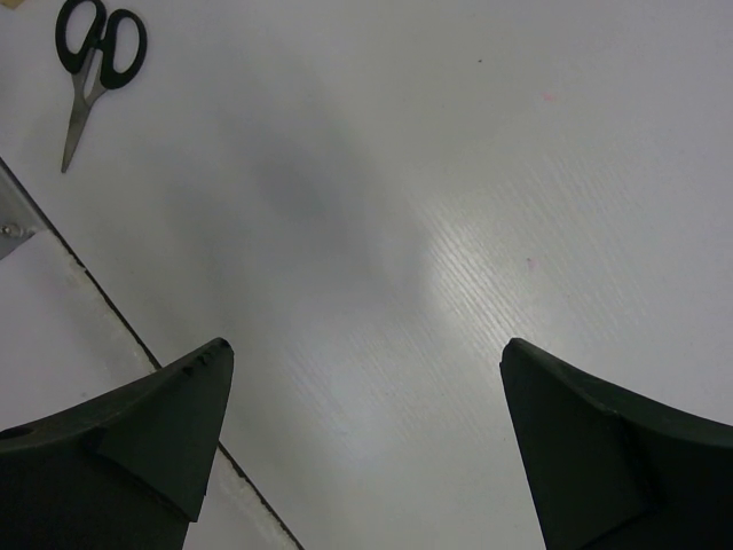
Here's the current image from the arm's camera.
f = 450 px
Question: Test item: indicate whether the larger scissors at (100, 39) is located left or right of the gripper.
Answer: Left

Question: How far apart sideways are the gripper tips and the scissor handle at (72, 62), and in what direction, in centimetres?
Answer: 19.5 centimetres left

Question: What's the camera depth reading for the scissor handle at (72, 62), in centimetres?
Answer: About 29.6 centimetres

